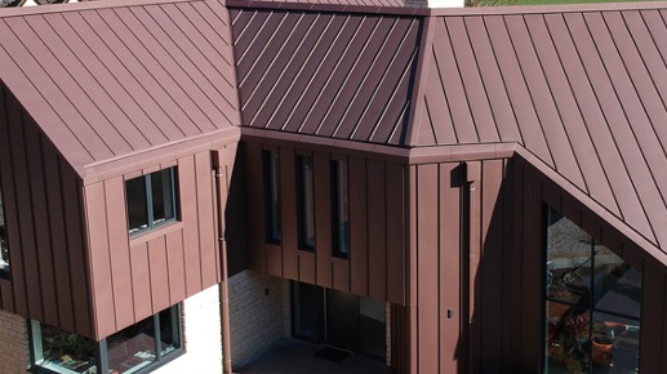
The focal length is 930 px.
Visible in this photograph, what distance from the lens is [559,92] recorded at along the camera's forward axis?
611 inches

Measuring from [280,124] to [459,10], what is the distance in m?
3.65

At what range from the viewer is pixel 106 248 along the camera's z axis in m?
13.9

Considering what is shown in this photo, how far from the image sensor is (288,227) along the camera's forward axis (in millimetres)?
16130

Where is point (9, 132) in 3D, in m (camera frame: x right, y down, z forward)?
(-4.85, -0.83, 14.13)

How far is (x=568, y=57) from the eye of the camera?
52.3 feet

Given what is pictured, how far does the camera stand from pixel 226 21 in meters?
18.5

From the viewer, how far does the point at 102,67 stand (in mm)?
15495

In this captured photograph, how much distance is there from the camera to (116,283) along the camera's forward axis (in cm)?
1416

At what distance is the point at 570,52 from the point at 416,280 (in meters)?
4.90

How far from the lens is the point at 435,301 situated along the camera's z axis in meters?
15.2

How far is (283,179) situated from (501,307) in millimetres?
4268

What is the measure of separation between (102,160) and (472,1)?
39.7 meters

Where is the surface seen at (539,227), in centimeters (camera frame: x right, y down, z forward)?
(334, 66, 1492)

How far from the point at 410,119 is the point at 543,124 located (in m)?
2.26

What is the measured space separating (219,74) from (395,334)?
5697mm

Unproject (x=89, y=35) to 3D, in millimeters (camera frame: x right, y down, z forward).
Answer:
(-4126, -2572, 15886)

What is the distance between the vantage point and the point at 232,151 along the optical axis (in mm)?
16110
